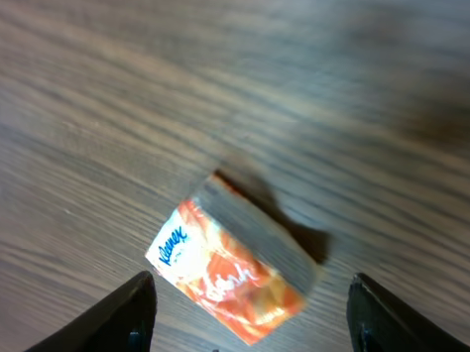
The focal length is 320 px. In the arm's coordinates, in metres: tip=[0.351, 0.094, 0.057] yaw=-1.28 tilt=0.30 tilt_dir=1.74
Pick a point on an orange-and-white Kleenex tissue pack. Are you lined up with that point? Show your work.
Orange-and-white Kleenex tissue pack: at (229, 257)
Spot straight below the gripper: (291, 195)
Offset right in the picture ≈ -0.020 m
Offset up in the picture ≈ -0.018 m
Picture right, in the arm's axes = (cos(yaw), sin(yaw)) = (cos(-1.28), sin(-1.28)) = (0.287, -0.958)
Picture up, in the arm's axes = (-sin(yaw), cos(yaw)) = (0.958, 0.287)
Move = offset right * picture right + offset up * picture up = -0.020 * (0.287, -0.958) + (-0.018) * (0.958, 0.287) = (-0.023, 0.014) m
New position = tip + move = (0.351, 0.094) + (-0.023, 0.014) = (0.328, 0.108) m
Distance to move = sqrt((-0.023)^2 + 0.014^2) = 0.027 m
Lined up (within 0.02 m)? 0.027 >= 0.02, so no
